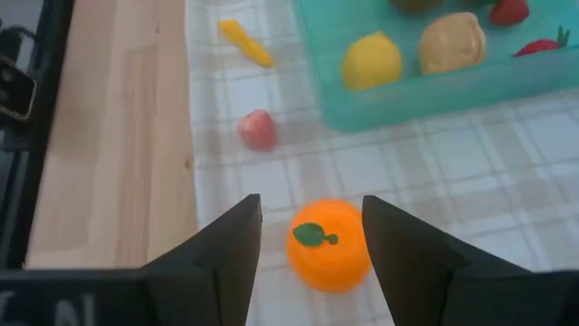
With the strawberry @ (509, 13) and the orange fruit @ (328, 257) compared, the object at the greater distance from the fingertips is the strawberry.
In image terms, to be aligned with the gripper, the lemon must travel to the left.
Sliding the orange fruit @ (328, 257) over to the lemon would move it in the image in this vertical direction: up.
